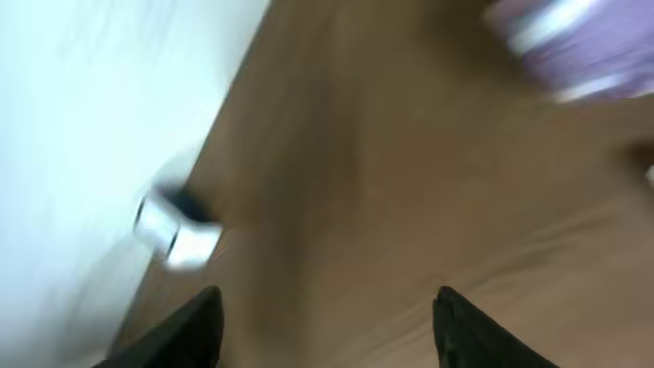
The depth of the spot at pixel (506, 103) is 26.9 cm.
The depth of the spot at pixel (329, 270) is 40.5 cm.
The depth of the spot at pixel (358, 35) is 35.6 cm.
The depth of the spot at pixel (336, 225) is 39.3 cm.
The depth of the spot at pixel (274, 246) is 46.9 cm.
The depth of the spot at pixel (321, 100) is 39.6 cm.
